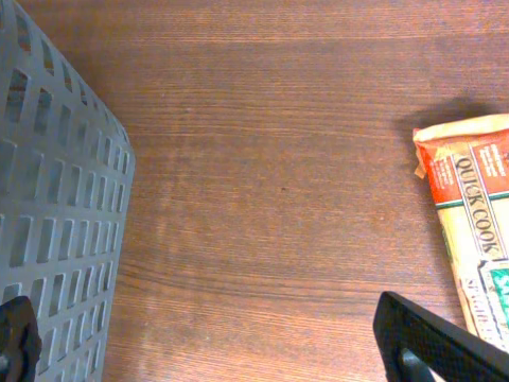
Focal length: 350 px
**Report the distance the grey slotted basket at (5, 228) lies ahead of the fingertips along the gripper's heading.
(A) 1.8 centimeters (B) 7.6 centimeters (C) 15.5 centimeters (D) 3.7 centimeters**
B

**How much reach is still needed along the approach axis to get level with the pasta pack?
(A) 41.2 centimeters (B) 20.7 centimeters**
B

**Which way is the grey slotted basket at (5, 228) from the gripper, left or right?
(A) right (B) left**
B

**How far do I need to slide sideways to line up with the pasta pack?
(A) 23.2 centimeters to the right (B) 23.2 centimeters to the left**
A

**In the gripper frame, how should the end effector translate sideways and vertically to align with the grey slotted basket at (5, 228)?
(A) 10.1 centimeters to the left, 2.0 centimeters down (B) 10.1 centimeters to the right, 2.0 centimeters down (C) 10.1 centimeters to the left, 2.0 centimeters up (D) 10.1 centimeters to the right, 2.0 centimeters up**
A

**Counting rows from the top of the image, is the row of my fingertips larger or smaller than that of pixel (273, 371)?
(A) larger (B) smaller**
B

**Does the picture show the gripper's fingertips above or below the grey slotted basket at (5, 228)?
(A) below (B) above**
A

